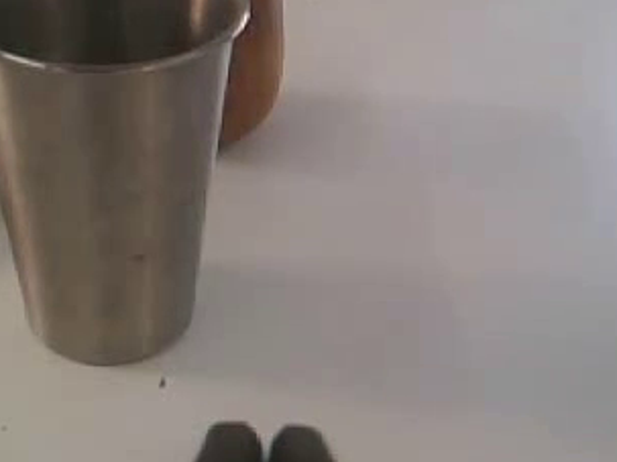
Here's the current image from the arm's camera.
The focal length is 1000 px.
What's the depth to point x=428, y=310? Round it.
about 38 cm
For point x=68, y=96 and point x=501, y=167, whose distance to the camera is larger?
point x=501, y=167
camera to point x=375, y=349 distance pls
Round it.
about 36 cm
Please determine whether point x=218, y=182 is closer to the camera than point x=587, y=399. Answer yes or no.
no
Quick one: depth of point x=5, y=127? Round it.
about 28 cm
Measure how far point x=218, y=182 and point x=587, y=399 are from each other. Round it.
about 18 cm
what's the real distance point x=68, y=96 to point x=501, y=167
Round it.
about 26 cm
